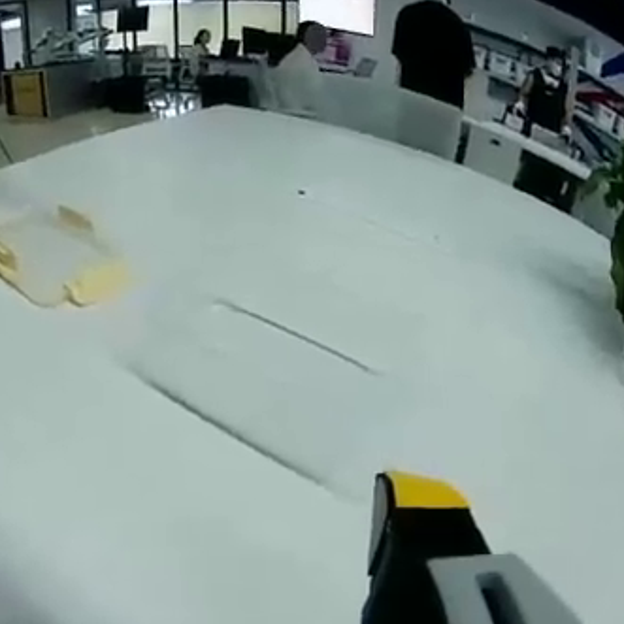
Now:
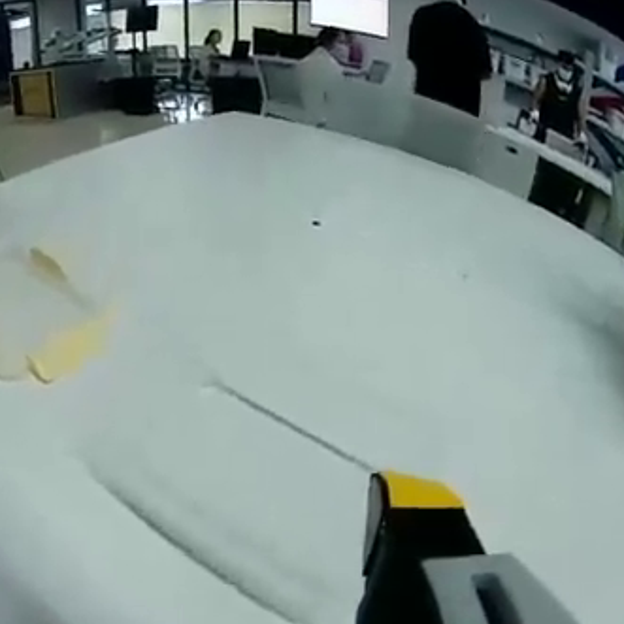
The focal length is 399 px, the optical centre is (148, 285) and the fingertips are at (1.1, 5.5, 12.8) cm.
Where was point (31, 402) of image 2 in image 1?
[67, 322]
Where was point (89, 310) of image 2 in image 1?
[109, 256]
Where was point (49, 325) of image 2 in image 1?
[82, 263]
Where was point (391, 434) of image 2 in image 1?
[382, 346]
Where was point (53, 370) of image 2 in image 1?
[89, 296]
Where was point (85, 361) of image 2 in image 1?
[112, 291]
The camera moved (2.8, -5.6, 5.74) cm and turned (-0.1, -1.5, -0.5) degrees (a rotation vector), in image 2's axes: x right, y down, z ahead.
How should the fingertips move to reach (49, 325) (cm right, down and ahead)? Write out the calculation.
Same point in image 1: (82, 263)
Lens distortion: small
Without the rotation = (82, 263) rotated by (0.1, 1.5, 0.5) degrees = (93, 262)
Shift in y = 262 - 325 = -63 px
Pixels from centre = 262 - 285 = -23 px
Depth = (focal length × move down - pixels from centre × move ahead) / shift = (399 × (-5.6) - (-23) × 5.74) / (-63) = (-2234.4 - (-132.02)) / (-63) = -2102.38 / (-63) = 33.4 cm
Right of the camera ≈ -8.4 cm
Down from the camera ≈ 3.4 cm
From the fingertips = (right, down, depth) - fingertips = (-8.4, 3.4, 33.4) - (1.1, 5.5, 12.8) = (-9.5, -2.1, 20.6) cm
Between the fingers? no
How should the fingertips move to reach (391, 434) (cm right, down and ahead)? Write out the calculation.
Same point in image 1: (382, 346)
Lens distortion: too large to triangulate
Depth by eye ≈ 22.8 cm
Right of the camera ≈ 17.0 cm
Down from the camera ≈ 10.5 cm
From the fingertips = (right, down, depth) - fingertips = (17.0, 10.5, 22.8) - (1.1, 5.5, 12.8) = (15.9, 5.0, 10.0) cm
Between the fingers? no
